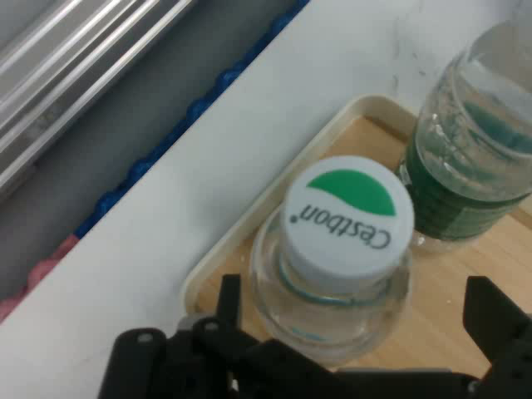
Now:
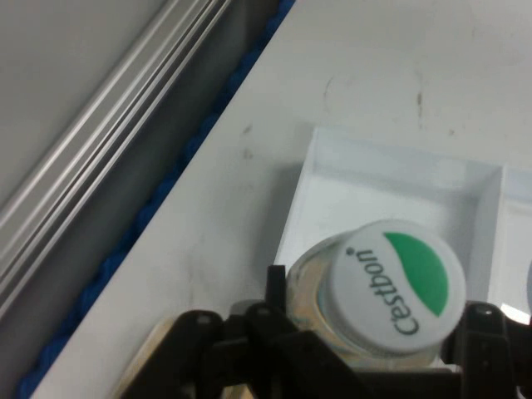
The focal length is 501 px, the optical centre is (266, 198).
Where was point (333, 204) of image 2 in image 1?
out of view
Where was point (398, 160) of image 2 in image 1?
out of view
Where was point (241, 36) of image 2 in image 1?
out of view
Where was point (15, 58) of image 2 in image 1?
out of view
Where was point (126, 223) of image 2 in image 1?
[252, 31]
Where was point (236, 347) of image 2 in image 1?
moved
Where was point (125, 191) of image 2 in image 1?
out of view
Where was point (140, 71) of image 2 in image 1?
out of view
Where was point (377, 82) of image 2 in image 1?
out of view
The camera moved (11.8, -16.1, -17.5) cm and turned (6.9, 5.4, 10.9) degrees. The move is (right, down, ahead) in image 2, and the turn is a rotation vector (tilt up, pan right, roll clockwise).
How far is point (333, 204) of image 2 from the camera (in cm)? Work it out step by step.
In image 1: out of view, so can't triangulate
Depth: about 58.6 cm
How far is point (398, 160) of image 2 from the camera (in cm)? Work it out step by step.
In image 1: out of view, so can't triangulate
Depth: about 56.0 cm
